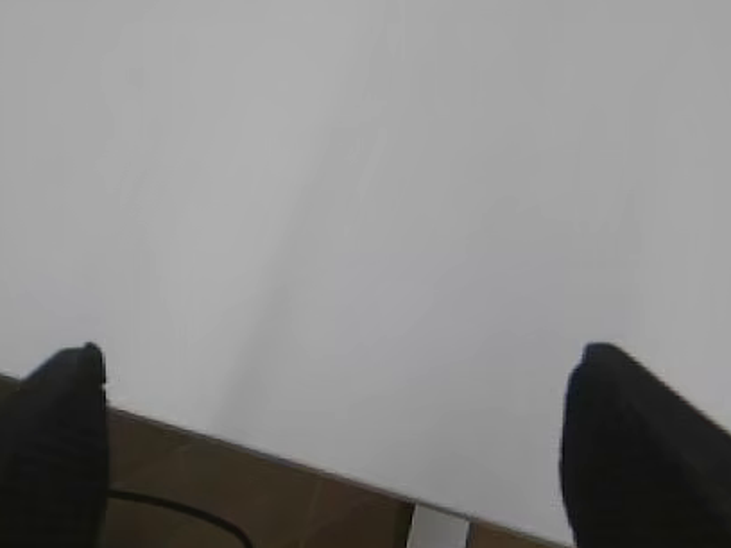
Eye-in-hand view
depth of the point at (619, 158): 361mm.
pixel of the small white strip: (438, 545)
